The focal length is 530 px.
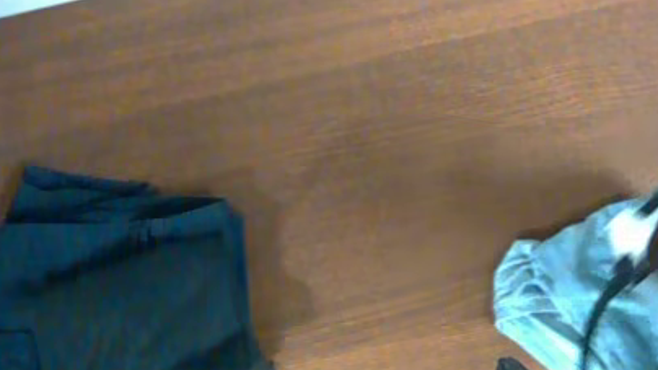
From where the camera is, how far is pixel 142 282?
0.458 m

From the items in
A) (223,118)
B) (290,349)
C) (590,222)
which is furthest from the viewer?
(223,118)

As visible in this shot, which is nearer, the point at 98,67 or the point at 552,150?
the point at 552,150

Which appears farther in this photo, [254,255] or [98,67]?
[98,67]

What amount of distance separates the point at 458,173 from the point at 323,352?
210 millimetres

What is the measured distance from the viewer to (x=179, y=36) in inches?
23.19

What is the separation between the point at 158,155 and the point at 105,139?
0.062m

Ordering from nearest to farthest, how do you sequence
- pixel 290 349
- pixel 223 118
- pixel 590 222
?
1. pixel 590 222
2. pixel 290 349
3. pixel 223 118

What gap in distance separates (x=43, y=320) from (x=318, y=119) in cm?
29.6

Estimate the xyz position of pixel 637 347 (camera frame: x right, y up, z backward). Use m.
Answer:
(0.270, -0.143, -0.430)

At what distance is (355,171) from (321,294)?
122mm

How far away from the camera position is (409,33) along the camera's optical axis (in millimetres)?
543

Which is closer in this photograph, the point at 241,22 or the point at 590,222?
the point at 590,222

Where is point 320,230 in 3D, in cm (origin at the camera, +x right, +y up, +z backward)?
(-0.7, -4.4, -51.2)

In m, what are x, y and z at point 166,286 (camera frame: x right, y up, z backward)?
(-0.133, -0.084, -0.455)

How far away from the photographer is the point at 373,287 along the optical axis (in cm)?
49.1

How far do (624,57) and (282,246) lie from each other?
385mm

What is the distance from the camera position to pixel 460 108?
1.691ft

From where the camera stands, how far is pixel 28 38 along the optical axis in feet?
2.039

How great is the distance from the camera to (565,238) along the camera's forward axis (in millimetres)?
453

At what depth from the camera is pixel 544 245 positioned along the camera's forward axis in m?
0.457

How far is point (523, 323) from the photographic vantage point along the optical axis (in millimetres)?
447

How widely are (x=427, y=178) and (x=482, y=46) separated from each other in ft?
0.488
